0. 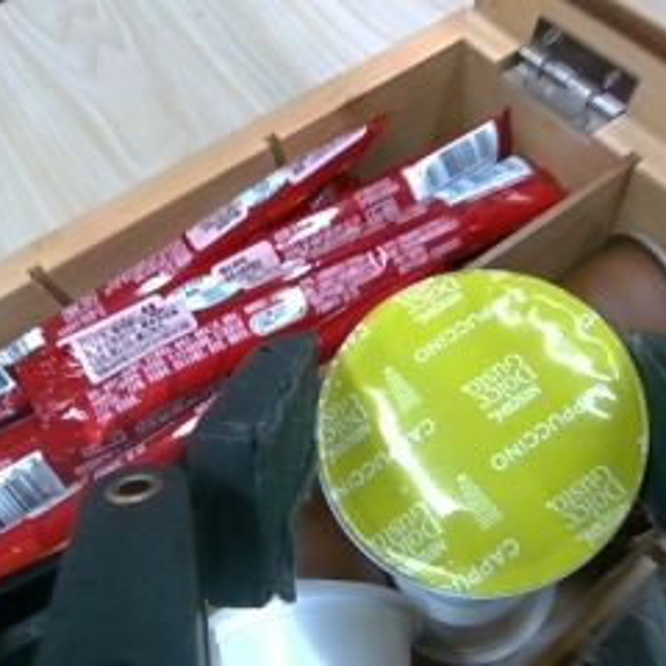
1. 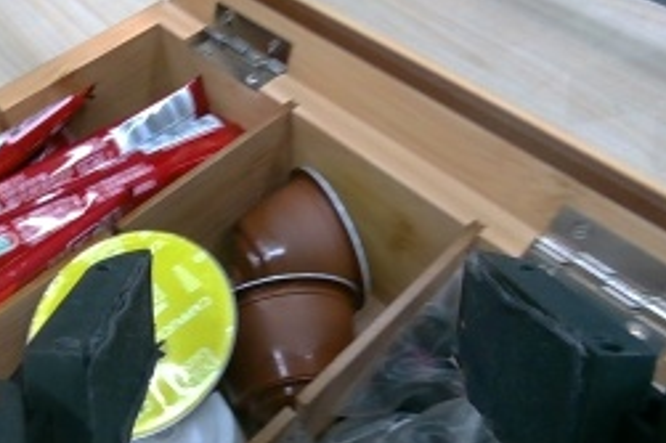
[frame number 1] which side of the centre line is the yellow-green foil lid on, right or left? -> left
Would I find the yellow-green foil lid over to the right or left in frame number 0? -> right
